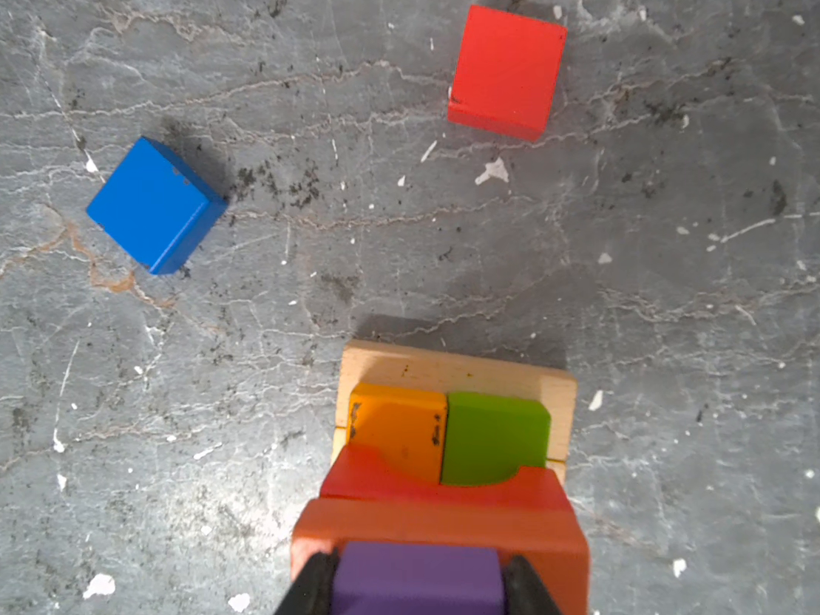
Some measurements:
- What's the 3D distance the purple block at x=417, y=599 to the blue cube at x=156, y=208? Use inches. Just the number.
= 5.2
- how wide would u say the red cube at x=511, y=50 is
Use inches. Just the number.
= 1.2
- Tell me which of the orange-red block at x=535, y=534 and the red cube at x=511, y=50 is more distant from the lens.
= red cube
